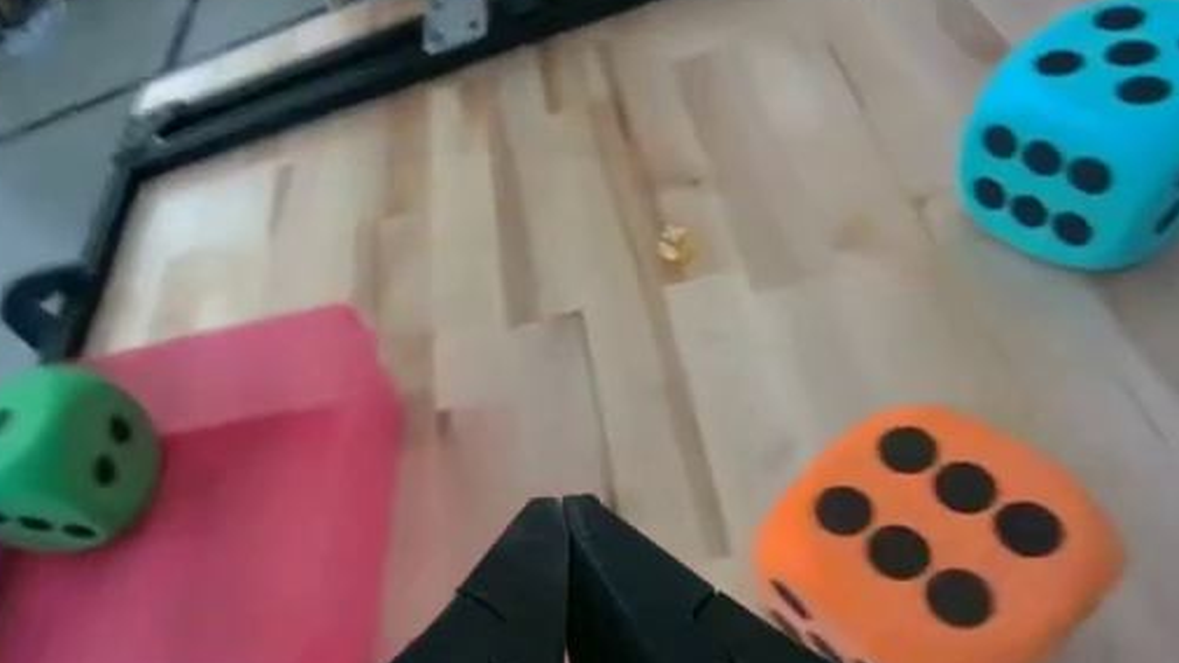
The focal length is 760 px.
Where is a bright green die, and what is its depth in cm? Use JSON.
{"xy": [50, 470], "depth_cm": 38.1}
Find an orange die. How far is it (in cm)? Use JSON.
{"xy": [942, 559], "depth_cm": 21.4}
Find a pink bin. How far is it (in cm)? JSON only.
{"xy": [232, 596], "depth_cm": 38.4}
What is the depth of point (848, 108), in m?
0.439
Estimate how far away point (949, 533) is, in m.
0.217
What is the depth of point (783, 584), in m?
0.240
